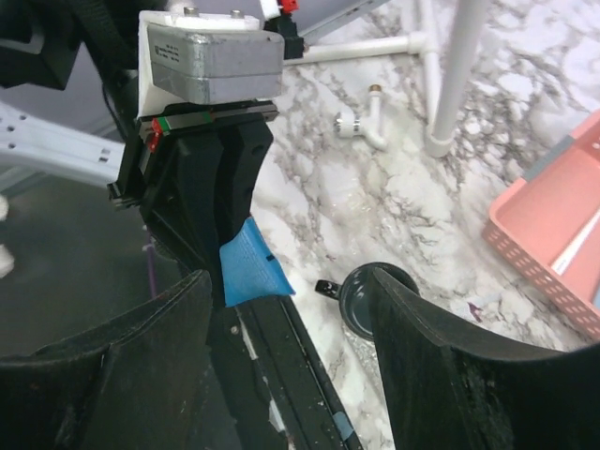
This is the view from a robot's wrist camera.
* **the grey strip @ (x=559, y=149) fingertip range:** 17.2in.
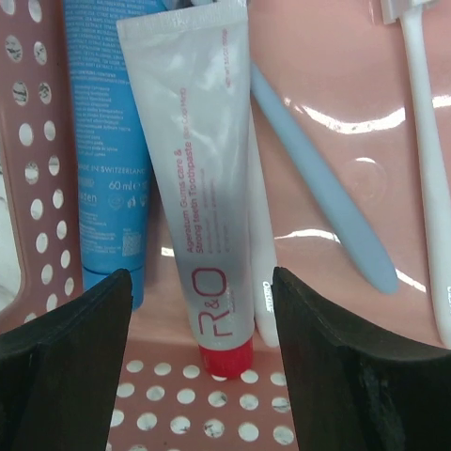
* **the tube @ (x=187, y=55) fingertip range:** 3.3in.
